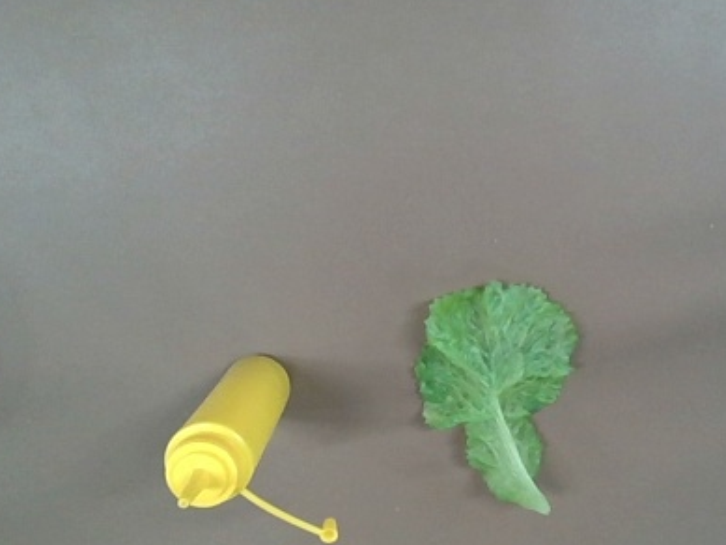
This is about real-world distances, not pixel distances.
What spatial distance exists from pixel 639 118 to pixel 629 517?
0.306 m

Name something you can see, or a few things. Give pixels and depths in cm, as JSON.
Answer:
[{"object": "lettuce", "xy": [493, 366], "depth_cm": 50.3}]

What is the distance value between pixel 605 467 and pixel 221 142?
36.8 cm

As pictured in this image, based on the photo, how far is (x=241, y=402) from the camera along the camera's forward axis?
0.440 m

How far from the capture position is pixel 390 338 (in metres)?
0.524

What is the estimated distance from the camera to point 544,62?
481mm

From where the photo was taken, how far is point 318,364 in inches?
20.88

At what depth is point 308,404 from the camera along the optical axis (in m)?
0.536

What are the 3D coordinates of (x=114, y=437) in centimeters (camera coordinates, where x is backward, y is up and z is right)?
(-55.0, -12.2, -18.0)

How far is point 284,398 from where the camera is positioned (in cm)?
50.5

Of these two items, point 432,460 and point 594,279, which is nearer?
point 594,279

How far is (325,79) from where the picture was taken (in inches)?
19.39

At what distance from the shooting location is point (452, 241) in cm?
50.8

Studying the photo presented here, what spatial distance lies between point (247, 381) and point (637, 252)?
0.934 feet

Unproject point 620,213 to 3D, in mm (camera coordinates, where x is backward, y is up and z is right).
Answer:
(-496, 42, 183)

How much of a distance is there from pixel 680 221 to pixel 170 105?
0.359m

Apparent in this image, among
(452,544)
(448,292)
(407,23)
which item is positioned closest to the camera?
(407,23)

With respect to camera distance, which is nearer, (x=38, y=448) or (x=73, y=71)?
(x=73, y=71)
